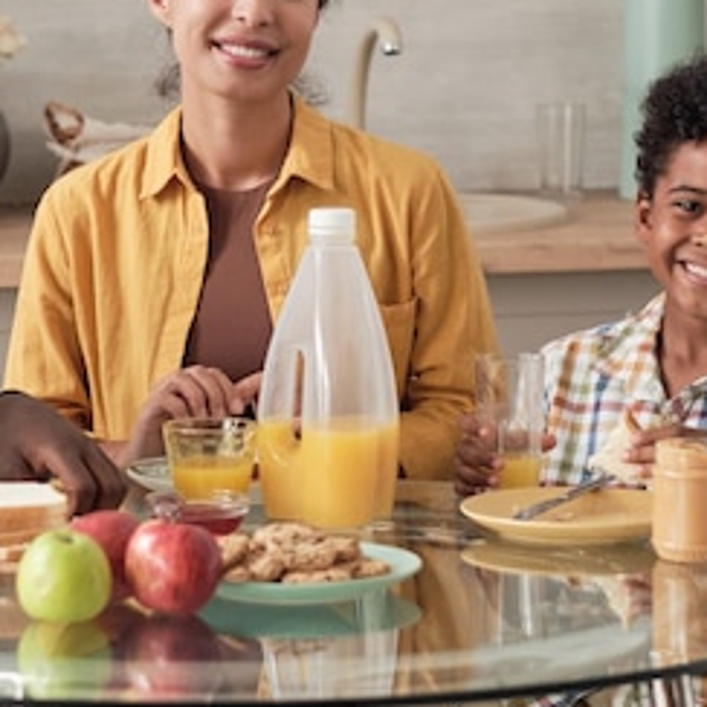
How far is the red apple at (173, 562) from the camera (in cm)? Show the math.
Edge pixels: (123, 568), (223, 568)
Actual size ~ 7.2 cm
Size in pixels = 223 - 123 = 100 px
Focal length ~ 2660 px
Depth = focal length * actual size / size in pixels = 2660 * 7.2 / 100 = 191.5 cm
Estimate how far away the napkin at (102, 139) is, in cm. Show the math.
Edge pixels: (45, 129), (150, 129)
Actual size ~ 15.6 cm
Size in pixels = 150 - 45 = 105 px
Depth = focal length * actual size / size in pixels = 2660 * 15.6 / 105 = 395.2 cm
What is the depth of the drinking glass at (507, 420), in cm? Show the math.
Edge pixels: (507, 356), (519, 488)
Actual size ~ 11.7 cm
Size in pixels = sqrt((519 - 507)**2 + (488 - 356)**2) = 133 px
Depth = focal length * actual size / size in pixels = 2660 * 11.7 / 133 = 234.0 cm
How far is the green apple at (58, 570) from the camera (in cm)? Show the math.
Edge pixels: (62, 527), (62, 627)
Actual size ~ 7.2 cm
Size in pixels = 627 - 527 = 100 px
Depth = focal length * actual size / size in pixels = 2660 * 7.2 / 100 = 191.5 cm
